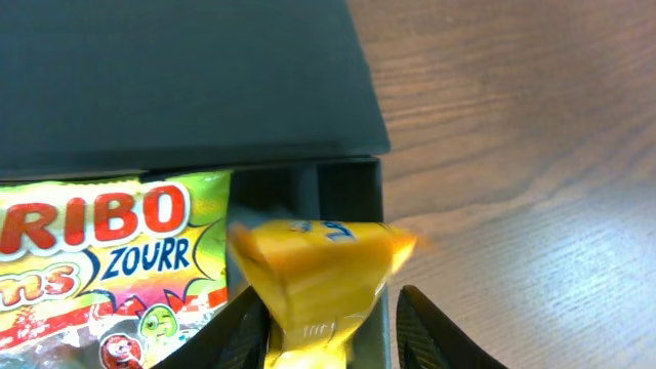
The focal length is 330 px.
To land the fingertips on the yellow packet seen at (x=319, y=272), translate the gripper 0.1 in left, 0.7 in up and 0.3 in back.
In the gripper's forward direction, the gap from the tips to the Haribo bag seen at (x=103, y=246) measures 1.9 in.
The TCP must translate sideways to align with the Haribo bag seen at (x=103, y=246), by 3.9 in left.
